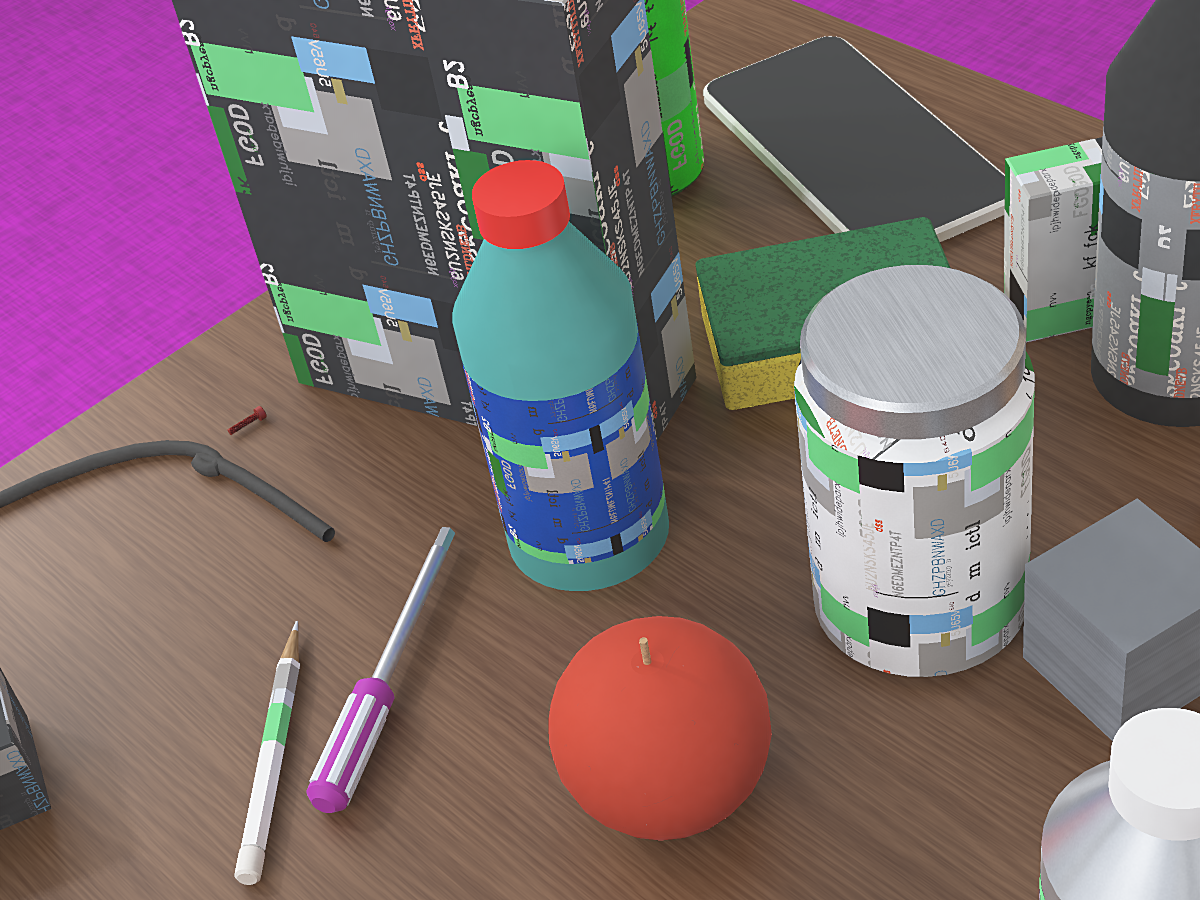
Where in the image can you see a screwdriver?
[370, 701]

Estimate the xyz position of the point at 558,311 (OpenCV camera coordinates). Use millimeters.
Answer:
(-13, -45, 623)

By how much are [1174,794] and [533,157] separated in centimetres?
31.4

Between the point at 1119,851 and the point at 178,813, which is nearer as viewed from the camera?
the point at 1119,851

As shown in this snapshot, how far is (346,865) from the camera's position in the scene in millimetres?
631

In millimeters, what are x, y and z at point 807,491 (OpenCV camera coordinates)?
(68, 14, 625)

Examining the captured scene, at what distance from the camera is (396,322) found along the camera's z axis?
2.467 ft

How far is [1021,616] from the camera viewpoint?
2.142 feet

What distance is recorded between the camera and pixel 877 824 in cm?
61.4

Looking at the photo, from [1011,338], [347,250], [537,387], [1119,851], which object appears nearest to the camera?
[1119,851]

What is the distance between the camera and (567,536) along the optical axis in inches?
26.92

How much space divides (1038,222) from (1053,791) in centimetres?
22.5

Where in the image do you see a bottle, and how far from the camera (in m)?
(558, 388), 0.635 m

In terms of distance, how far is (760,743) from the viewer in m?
0.596

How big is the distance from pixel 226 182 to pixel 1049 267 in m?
1.484

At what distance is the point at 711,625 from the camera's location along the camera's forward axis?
0.684 metres

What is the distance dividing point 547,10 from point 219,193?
5.007 ft

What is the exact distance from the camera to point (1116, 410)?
0.733 m

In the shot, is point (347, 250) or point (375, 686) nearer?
point (375, 686)
